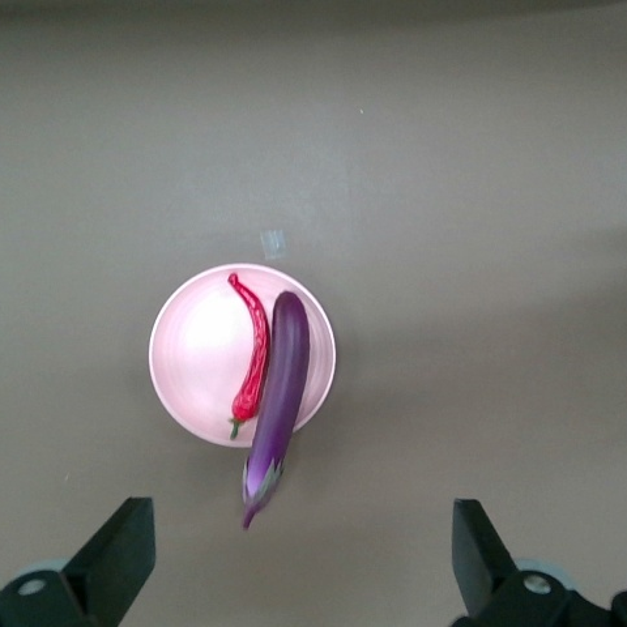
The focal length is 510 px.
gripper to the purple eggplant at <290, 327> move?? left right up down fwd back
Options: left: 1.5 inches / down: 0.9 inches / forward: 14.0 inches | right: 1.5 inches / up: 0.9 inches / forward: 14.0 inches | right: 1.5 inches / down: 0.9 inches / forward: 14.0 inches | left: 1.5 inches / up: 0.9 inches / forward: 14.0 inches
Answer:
left: 1.5 inches / up: 0.9 inches / forward: 14.0 inches
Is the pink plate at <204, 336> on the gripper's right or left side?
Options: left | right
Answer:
left
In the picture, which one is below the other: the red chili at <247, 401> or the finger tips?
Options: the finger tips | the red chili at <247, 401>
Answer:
the finger tips
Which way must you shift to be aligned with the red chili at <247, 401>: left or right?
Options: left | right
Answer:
left
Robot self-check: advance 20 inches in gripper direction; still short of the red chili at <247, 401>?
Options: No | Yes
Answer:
No
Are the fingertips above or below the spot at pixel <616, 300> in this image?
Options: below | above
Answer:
below
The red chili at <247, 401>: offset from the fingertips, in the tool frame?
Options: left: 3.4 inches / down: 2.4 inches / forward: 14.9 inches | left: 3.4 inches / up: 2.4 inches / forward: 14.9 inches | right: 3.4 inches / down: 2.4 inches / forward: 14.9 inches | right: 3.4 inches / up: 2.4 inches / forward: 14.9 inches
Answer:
left: 3.4 inches / down: 2.4 inches / forward: 14.9 inches
